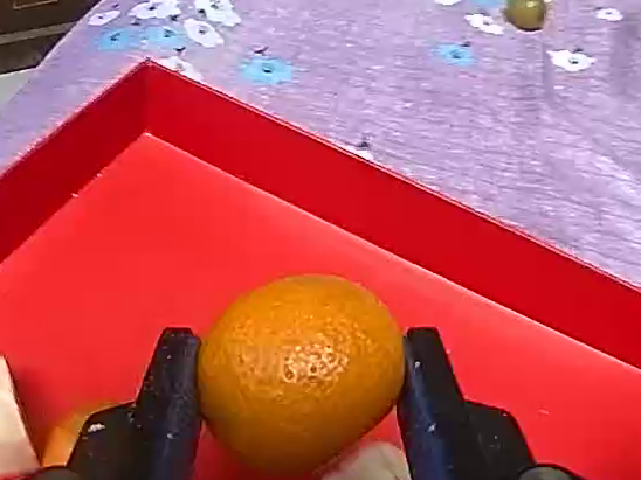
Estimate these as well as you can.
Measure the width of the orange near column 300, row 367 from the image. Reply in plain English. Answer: 0.034 metres, roughly.
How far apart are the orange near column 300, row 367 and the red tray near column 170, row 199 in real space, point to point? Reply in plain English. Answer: That's roughly 0.161 metres.
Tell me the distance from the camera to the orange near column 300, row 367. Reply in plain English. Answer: About 0.103 metres.
